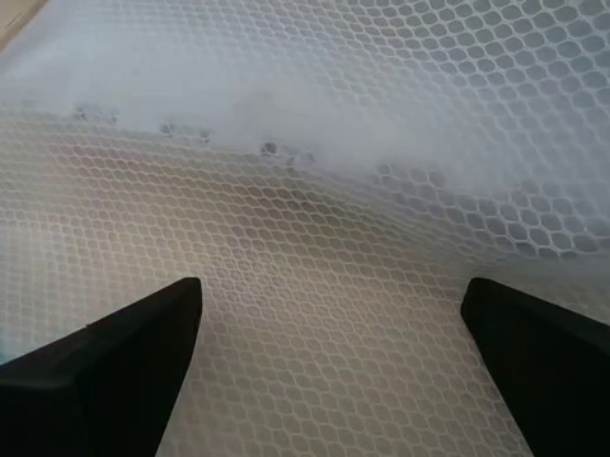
From the camera's point of view, how much farther is point (314, 362) than point (141, 438)? Give it in inches. Format: JSON
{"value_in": 1.2}

How far away from the viewer does point (583, 328) sit? Give it in inches. Format: JSON
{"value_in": 3.0}

Can you measure point (469, 86) to point (414, 351)? Give it in inches. Format: JSON
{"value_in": 3.2}

What distance separates point (113, 316) from the camera? Give it in inches. Format: JSON
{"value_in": 3.1}

From the camera, how far is point (318, 309)? Give it in inches. Format: JSON
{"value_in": 4.5}

How far is point (469, 86) from where the picture was taken? Give it in inches. Format: JSON
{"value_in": 5.0}

